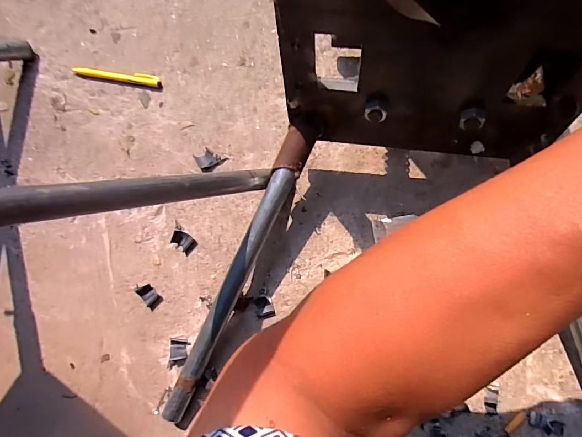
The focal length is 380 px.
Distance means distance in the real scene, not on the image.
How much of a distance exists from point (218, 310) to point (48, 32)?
18.23 inches

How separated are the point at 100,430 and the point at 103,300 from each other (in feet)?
0.527

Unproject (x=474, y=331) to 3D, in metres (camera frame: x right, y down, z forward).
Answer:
(0.081, 0.050, 0.163)

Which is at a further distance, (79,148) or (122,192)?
(79,148)

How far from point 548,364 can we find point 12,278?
67.4 centimetres

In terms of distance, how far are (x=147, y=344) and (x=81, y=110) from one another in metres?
0.331

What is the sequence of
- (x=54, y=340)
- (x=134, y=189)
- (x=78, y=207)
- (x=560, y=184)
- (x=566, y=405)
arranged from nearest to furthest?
(x=560, y=184) → (x=78, y=207) → (x=134, y=189) → (x=566, y=405) → (x=54, y=340)

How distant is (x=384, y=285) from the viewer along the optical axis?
17.5 centimetres

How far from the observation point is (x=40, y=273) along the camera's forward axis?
0.503 m

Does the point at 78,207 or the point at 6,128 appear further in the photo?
the point at 6,128

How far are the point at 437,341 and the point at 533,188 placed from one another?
0.256ft

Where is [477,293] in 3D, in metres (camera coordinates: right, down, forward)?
(0.081, 0.032, 0.161)

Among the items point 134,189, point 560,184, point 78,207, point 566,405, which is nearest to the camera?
point 560,184

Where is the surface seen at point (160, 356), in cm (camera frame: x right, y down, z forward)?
(-16.4, 17.4, 47.5)

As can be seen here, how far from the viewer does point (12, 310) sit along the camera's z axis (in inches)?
19.84

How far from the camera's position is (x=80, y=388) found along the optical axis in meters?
0.480

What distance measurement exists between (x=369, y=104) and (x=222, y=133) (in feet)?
0.698

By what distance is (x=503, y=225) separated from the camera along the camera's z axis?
0.524ft

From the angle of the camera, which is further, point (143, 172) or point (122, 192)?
point (143, 172)

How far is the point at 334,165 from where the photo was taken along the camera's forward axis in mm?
475

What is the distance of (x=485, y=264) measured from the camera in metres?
0.160

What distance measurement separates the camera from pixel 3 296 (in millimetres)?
507

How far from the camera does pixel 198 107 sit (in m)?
0.504
